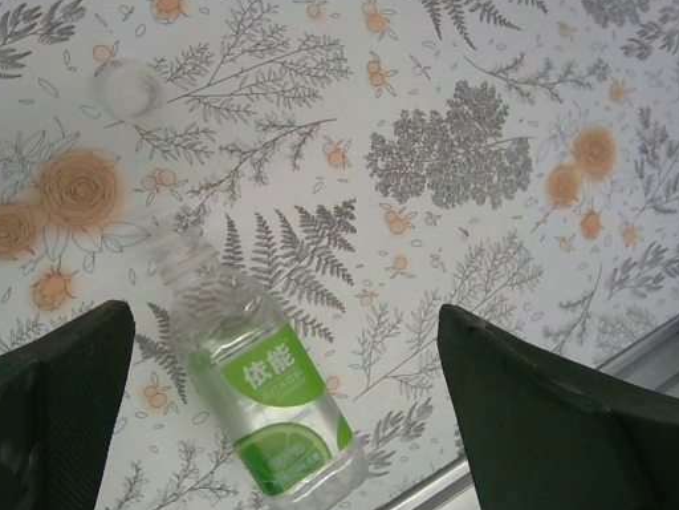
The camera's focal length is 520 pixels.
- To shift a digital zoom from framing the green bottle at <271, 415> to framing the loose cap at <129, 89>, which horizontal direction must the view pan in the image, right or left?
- left
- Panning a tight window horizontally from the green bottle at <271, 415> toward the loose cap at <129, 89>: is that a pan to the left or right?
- left
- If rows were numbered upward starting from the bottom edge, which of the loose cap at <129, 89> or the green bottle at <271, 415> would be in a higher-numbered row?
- the loose cap
